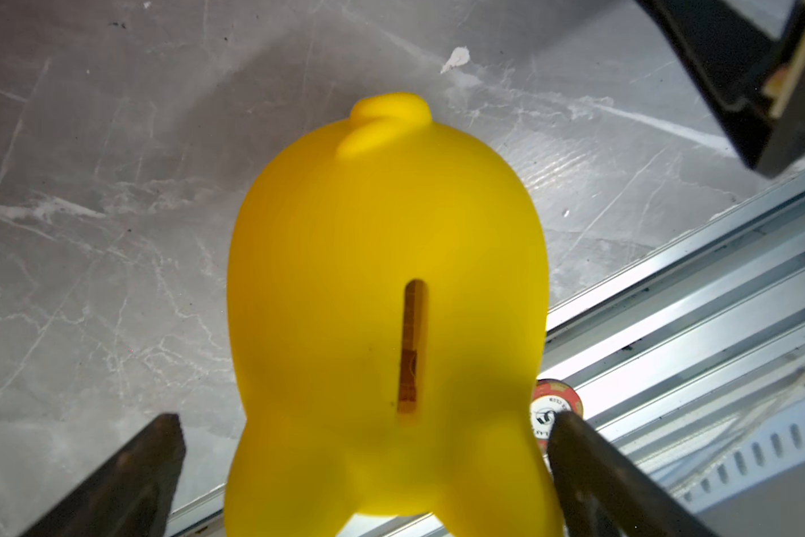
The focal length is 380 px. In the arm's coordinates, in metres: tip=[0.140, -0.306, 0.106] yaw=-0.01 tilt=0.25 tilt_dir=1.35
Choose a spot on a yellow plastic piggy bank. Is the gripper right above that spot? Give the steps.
Yellow plastic piggy bank: pixel (389, 250)
Going straight down, the gripper lands at: (358, 282)
Error right in the picture ≈ 0.005 m
Error up in the picture ≈ 0.045 m
Picture right, in the arm's axes = (cos(yaw), sin(yaw)) = (cos(-0.01), sin(-0.01)) = (1.000, -0.010)
Picture up, in the arm's axes = (-sin(yaw), cos(yaw)) = (0.010, 1.000)
Move = error right × picture right + error up × picture up = 0.005 × (1.000, -0.010) + 0.045 × (0.010, 1.000) = (0.005, 0.045) m
Goal = tip + move = (0.140, -0.306) + (0.005, 0.045) = (0.145, -0.261) m
Distance to move = √(0.005² + 0.045²) = 0.045 m
Lined up (within 0.02 m)? 0.045 ≥ 0.02, so no
